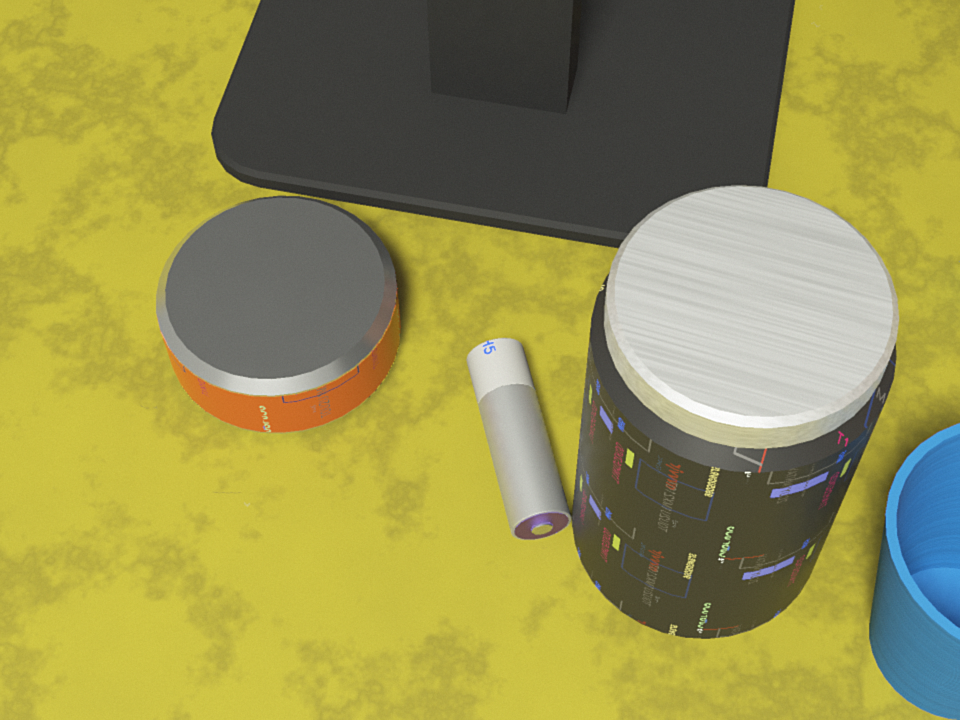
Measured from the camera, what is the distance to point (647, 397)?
40.4cm

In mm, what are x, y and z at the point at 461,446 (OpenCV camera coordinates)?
(-7, 31, 550)

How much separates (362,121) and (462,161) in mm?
45

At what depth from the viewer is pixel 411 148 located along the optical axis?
0.61m

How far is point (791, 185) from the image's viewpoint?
2.001 feet

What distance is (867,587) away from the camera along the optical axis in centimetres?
52.1

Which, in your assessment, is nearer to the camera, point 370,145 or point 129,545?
point 129,545

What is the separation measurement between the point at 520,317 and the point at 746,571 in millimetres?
155

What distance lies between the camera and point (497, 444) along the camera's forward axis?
0.53 metres

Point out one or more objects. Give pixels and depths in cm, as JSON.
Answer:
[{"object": "can", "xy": [280, 313], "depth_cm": 53.8}]

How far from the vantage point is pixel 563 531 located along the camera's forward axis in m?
0.53

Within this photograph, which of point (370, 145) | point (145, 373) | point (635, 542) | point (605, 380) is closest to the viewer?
point (605, 380)

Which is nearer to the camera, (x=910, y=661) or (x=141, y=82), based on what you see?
(x=910, y=661)

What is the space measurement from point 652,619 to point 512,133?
0.21m

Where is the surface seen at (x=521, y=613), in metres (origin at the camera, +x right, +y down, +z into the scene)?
(0.014, 0.084, 0.517)

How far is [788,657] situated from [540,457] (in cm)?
10.5

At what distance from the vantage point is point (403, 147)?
23.95 inches

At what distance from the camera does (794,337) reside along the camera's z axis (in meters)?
0.40
